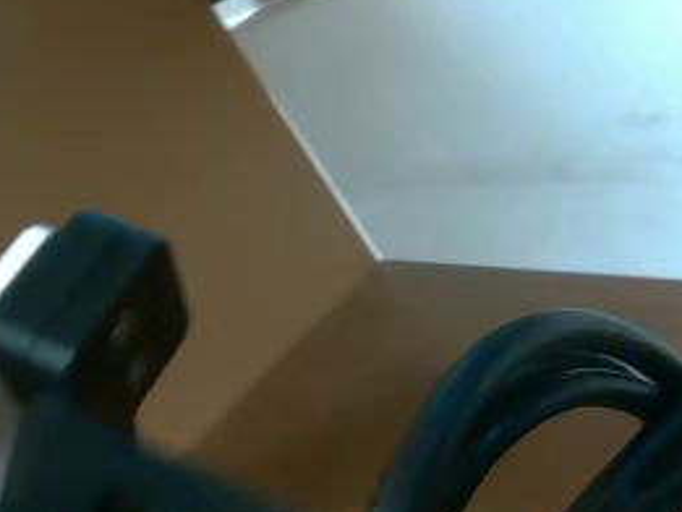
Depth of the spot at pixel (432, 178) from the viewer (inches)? Roughly 37.8in.
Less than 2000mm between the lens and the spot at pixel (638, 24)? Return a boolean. True
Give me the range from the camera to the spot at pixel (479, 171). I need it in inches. Roughly 35.0in.
